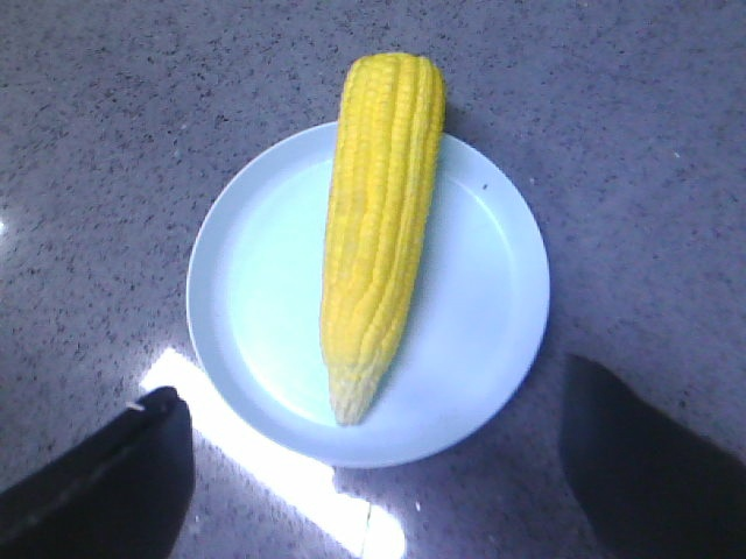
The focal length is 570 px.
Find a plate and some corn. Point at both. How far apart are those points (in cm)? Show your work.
Plate: at (480, 302), depth ≈ 30.1 cm
Corn: at (392, 111), depth ≈ 27.1 cm
Gap across the image ≈ 10.4 cm
Depth gap = 30.1 − 27.1 = 3.0 cm
Straight-line distance = √(gap across the image² + depth gap²) = √(10.4² + 3.0²) = 10.8 cm
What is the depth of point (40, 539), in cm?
6.7
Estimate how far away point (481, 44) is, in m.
0.345
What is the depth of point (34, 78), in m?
0.365
